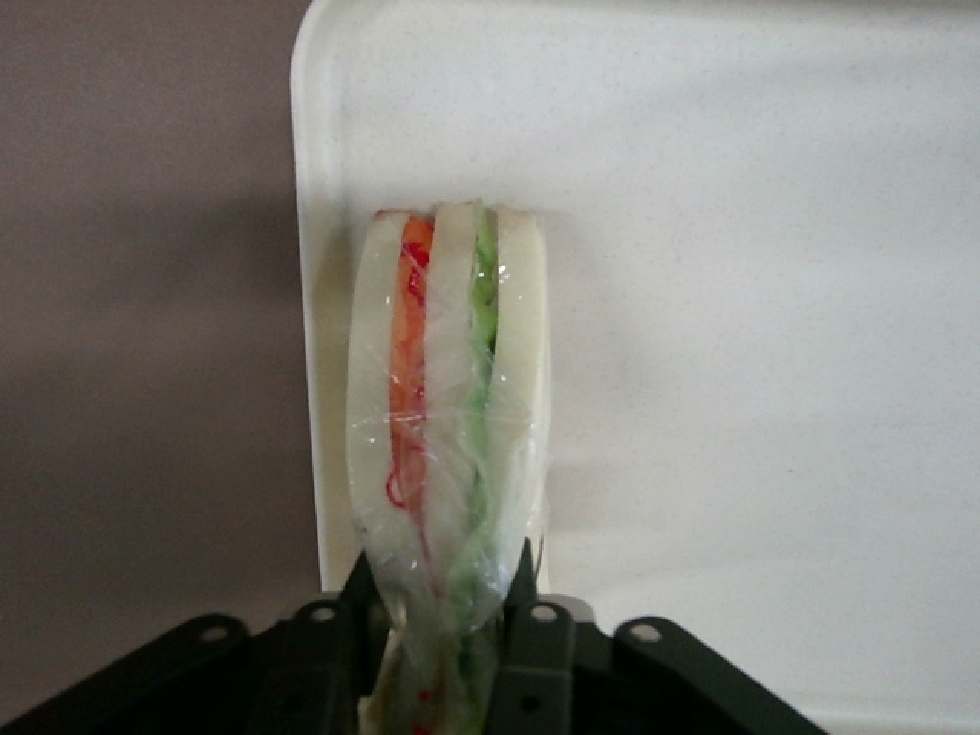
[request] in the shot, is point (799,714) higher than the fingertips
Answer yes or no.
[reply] No.
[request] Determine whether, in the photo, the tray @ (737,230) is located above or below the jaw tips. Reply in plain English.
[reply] In the photo, the tray @ (737,230) is above the jaw tips.
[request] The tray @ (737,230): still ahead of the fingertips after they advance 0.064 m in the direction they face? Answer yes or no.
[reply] No
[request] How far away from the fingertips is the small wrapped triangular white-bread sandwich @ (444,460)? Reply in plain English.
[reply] The gap from the gripper tips to the small wrapped triangular white-bread sandwich @ (444,460) is around 0.052 m.
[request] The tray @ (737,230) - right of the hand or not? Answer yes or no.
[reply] Yes
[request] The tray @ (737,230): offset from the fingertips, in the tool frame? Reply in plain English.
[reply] Measured from the fingertips in gripper coordinates, the tray @ (737,230) lies 0.085 m to the right, 0.092 m up and 0.029 m forward.
